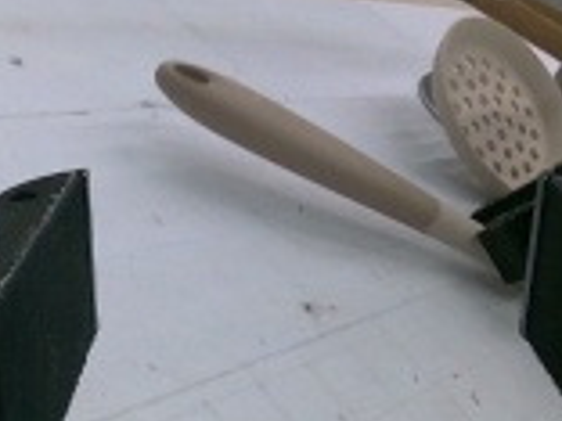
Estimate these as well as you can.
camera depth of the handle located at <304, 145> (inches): 11.4
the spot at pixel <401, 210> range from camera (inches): 12.0
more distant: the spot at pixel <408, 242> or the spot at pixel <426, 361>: spot at pixel <408, 242>
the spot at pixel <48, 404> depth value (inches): 3.3
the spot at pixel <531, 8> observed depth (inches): 87.9
